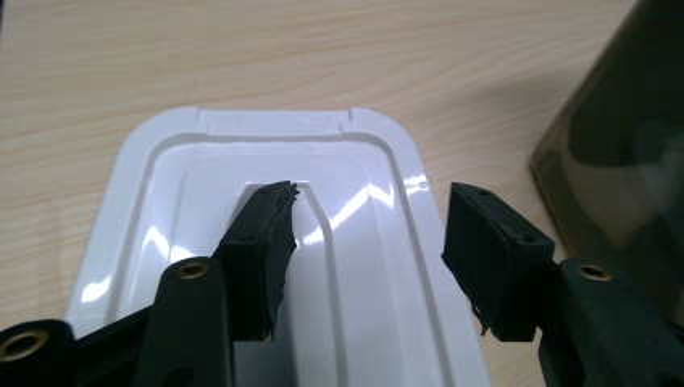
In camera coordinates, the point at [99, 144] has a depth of 20.0cm.
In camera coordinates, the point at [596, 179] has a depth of 17.7cm.
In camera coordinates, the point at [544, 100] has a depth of 27.2cm.
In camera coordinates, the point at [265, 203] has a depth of 9.3cm.
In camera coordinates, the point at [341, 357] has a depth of 15.3cm.
